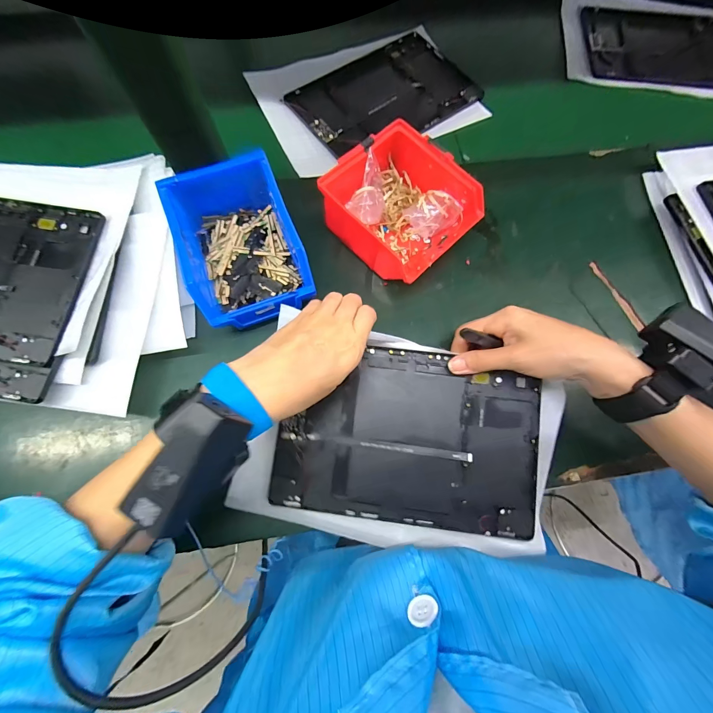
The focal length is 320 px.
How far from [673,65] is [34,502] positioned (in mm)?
872

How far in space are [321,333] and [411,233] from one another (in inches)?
7.69

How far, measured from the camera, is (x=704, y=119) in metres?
0.43

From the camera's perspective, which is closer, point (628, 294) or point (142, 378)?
point (142, 378)

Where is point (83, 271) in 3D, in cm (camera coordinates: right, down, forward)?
(-25.5, -7.9, 29.6)

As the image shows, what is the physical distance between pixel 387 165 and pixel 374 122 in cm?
10.9

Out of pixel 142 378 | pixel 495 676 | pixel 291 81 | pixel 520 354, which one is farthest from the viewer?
pixel 291 81

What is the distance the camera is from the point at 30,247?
30.0 centimetres

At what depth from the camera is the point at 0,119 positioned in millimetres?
587

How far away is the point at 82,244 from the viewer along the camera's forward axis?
305 mm

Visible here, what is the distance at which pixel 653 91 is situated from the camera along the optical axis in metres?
0.44

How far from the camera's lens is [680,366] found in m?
0.22

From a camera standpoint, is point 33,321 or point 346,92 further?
point 346,92

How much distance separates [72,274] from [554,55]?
2.286ft

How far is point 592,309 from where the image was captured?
35.7 centimetres

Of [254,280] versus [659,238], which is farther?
[659,238]

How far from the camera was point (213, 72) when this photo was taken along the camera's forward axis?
77.4cm

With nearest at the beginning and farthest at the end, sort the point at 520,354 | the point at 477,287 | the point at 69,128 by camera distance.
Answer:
1. the point at 520,354
2. the point at 477,287
3. the point at 69,128

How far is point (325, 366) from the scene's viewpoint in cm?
23.5

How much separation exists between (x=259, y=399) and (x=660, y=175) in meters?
0.53

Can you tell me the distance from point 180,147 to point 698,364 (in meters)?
0.45

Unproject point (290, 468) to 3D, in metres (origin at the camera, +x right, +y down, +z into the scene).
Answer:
(-0.062, 0.103, 0.294)

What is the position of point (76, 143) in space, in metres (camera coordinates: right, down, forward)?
(-0.511, -0.388, 0.580)
